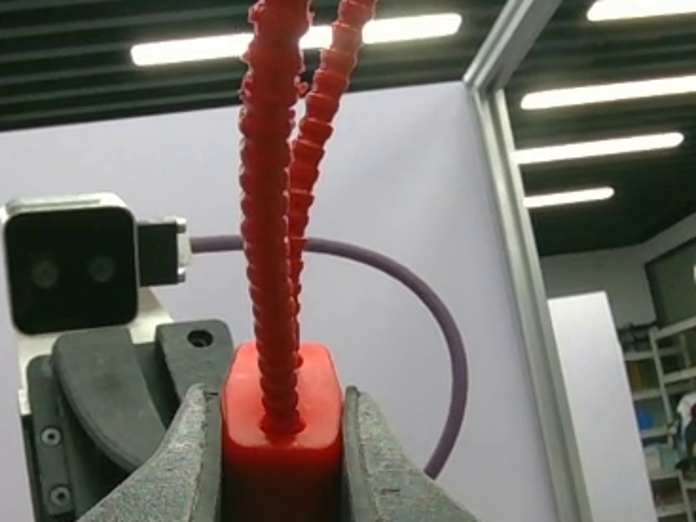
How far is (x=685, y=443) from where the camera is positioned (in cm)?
578.6

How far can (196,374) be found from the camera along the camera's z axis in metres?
0.237

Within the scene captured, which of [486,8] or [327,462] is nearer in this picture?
[327,462]

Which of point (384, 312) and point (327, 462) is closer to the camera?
point (327, 462)

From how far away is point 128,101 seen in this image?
3.163 m

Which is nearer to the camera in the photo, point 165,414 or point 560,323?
point 165,414

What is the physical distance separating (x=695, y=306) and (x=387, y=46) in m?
3.745

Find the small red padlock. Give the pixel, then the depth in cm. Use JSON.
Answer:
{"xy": [283, 490], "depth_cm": 11.3}

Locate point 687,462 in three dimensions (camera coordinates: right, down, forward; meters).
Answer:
(2.362, 1.412, 5.785)

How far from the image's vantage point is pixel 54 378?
23.1 centimetres

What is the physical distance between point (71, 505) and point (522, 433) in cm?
67.0

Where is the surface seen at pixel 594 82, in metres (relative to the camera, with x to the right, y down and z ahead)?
(1.137, -0.821, 3.929)

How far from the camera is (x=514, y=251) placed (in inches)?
34.03

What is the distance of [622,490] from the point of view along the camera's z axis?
12.365 ft

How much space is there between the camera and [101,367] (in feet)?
0.747

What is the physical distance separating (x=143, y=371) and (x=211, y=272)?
59.8cm

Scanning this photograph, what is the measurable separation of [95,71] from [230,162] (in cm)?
227.0

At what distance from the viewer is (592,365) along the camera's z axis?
3933 mm
